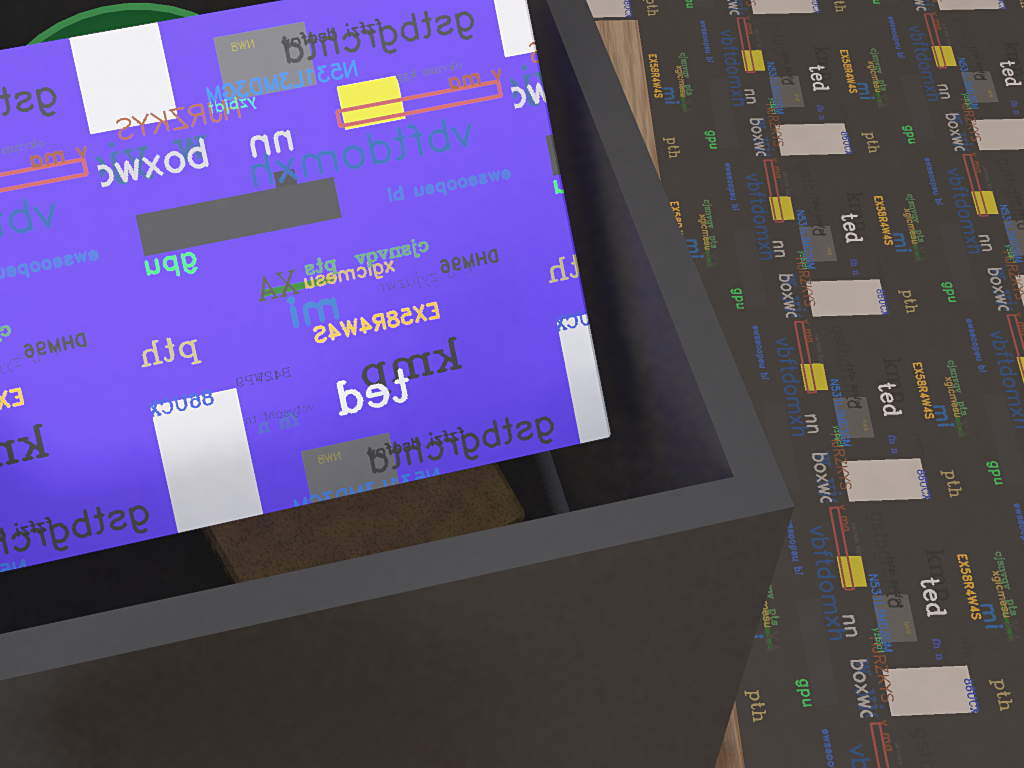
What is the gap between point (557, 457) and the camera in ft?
2.430

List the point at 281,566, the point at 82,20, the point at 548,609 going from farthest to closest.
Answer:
the point at 281,566 > the point at 82,20 > the point at 548,609

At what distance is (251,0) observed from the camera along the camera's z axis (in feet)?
2.549

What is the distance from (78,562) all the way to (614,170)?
0.296 m

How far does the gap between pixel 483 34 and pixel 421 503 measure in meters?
0.210

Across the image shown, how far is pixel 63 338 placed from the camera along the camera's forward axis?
53.4 centimetres

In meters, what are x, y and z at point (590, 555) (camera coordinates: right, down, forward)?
(0.021, 0.046, 0.480)

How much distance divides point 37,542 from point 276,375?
0.286ft

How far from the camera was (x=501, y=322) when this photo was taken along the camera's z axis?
1.825 ft

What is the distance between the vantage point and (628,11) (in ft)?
7.416

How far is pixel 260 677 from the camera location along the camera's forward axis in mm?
488

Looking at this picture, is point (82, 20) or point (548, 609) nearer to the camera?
point (548, 609)

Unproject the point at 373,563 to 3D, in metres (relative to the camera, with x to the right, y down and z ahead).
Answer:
(-0.037, 0.048, 0.474)

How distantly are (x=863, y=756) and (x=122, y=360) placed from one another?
1.288m

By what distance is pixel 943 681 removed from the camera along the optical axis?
173.6 cm

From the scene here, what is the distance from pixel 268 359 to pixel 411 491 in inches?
6.21

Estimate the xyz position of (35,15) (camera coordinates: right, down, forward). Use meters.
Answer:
(-0.201, -0.156, 0.753)

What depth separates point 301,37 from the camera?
0.540 meters

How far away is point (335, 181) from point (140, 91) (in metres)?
0.064

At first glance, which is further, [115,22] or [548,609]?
[115,22]

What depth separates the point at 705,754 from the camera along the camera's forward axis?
62.2cm

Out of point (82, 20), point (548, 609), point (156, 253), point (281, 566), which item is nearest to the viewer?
point (548, 609)
